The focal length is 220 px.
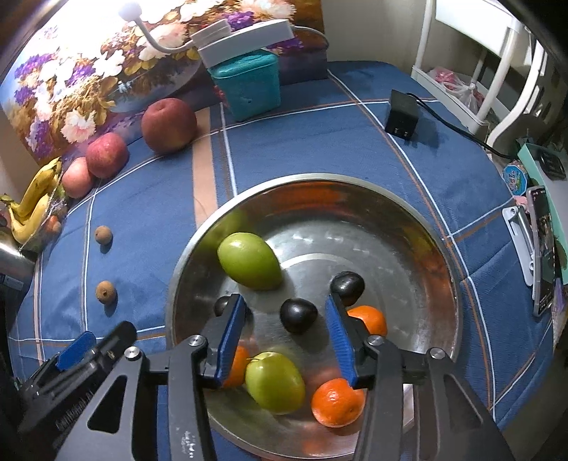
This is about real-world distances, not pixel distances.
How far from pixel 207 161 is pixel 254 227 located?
0.388 feet

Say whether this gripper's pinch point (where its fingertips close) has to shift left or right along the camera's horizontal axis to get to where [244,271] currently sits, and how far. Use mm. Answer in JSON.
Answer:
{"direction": "left", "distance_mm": 30}

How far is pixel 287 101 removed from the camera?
27.1 centimetres

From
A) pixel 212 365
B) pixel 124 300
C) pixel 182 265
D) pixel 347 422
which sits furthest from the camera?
pixel 124 300

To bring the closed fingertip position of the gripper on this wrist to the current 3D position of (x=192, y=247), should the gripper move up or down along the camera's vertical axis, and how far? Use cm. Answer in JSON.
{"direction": "up", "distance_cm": 3.4}

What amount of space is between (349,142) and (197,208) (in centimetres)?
19.0

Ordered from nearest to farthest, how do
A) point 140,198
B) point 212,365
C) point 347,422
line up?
point 212,365 → point 347,422 → point 140,198

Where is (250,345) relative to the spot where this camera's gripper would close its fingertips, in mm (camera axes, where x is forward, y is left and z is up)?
(37, 28, -48)

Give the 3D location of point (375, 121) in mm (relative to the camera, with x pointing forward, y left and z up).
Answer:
(244, -125, 167)

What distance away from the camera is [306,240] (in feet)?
0.633

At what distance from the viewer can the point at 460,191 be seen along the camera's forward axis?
196 mm

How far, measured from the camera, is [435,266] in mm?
149

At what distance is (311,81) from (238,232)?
0.297 m

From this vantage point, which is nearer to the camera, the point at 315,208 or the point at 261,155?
the point at 315,208

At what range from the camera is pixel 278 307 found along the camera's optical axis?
17.6 centimetres

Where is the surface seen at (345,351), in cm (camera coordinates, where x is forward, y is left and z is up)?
(7.3, -2.4, -4.1)

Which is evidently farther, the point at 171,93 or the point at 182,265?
the point at 171,93

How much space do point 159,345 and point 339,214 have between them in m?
0.212

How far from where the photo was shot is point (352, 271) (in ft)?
0.587

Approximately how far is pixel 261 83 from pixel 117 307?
0.318 m

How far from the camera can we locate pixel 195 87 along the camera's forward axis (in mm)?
255

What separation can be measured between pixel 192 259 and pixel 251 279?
52 mm

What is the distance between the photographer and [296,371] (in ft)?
0.436

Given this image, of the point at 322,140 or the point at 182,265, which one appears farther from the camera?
the point at 322,140

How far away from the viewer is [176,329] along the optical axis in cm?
14.7

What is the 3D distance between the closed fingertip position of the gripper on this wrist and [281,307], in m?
0.035

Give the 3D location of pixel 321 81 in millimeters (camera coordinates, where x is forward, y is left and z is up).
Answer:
(289, -64, 275)
